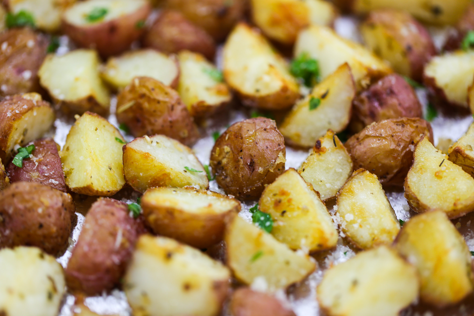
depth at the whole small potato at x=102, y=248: 253 millimetres
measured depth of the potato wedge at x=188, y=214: 258 millimetres
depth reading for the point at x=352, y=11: 406 millimetres
